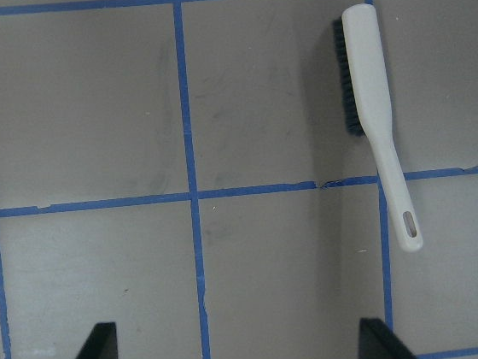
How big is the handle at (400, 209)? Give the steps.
Physical size ~ 12.5 cm
Endpoints: (381, 141), (413, 252)
Apparent size = sqrt((413 - 381)**2 + (252 - 141)**2) = 116 px
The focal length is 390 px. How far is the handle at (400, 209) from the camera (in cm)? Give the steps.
Depth = focal length * physical size / apparent size = 390 * 12.5 / 116 = 42.0 cm
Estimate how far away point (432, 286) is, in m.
0.513
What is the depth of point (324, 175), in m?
0.497
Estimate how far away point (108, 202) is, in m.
0.484
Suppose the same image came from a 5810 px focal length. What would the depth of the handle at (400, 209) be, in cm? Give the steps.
Depth = focal length * physical size / apparent size = 5810 * 12.5 / 116 = 626.1 cm
